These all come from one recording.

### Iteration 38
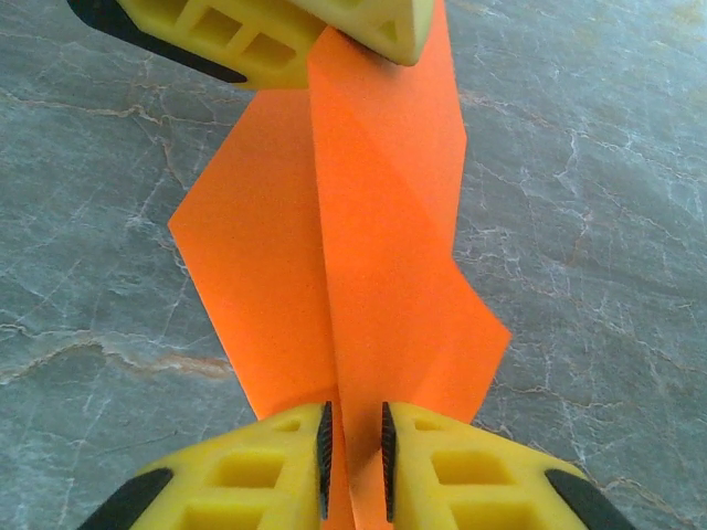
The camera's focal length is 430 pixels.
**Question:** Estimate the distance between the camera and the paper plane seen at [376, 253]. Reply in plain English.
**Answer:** The z-distance from the camera to the paper plane seen at [376, 253] is 9.9 cm.

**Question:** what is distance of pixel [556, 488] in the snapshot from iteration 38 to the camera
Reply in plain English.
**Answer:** Pixel [556, 488] in the snapshot from iteration 38 sits 6.0 cm from the camera.

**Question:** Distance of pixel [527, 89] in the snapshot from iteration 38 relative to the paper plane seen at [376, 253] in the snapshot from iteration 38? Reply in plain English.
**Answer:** Going straight from the paper plane seen at [376, 253] in the snapshot from iteration 38 to pixel [527, 89] in the snapshot from iteration 38 covers 19.1 cm.


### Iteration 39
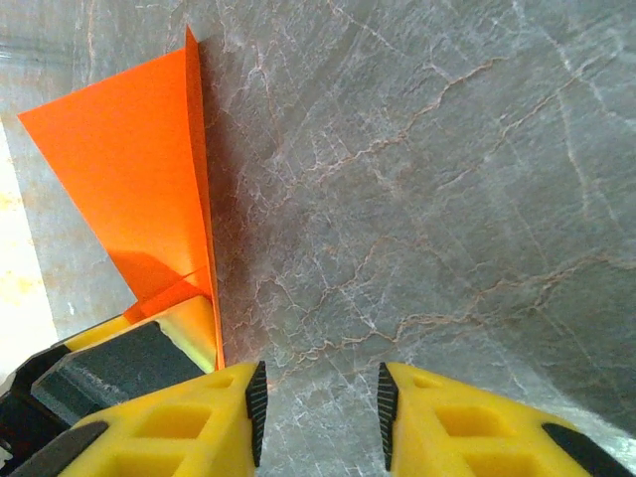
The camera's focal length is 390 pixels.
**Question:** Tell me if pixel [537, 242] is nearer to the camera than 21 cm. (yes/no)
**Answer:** yes

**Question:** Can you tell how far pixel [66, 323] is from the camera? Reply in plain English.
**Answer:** From the lens, pixel [66, 323] is about 52.3 cm away.

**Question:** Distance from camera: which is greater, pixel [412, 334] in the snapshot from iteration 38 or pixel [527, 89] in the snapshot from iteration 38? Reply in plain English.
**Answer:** Between pixel [412, 334] in the snapshot from iteration 38 and pixel [527, 89] in the snapshot from iteration 38, the more distant from the lens is pixel [527, 89] in the snapshot from iteration 38.

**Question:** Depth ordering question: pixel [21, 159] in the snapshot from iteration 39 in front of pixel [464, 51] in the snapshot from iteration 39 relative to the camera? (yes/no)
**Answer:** no

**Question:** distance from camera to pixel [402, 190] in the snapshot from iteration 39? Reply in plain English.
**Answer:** Pixel [402, 190] in the snapshot from iteration 39 lies at roughly 11.3 cm from the camera.

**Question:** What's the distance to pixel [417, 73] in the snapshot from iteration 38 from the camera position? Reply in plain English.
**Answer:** The camera sees pixel [417, 73] in the snapshot from iteration 38 at a depth of 10.9 cm.

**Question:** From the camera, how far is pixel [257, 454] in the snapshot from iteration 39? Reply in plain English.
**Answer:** Measured from the camera, pixel [257, 454] in the snapshot from iteration 39 is 9.0 cm away.

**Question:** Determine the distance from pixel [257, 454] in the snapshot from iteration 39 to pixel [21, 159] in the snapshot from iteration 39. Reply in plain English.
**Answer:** The straight-line distance between pixel [257, 454] in the snapshot from iteration 39 and pixel [21, 159] in the snapshot from iteration 39 is 62.7 cm.

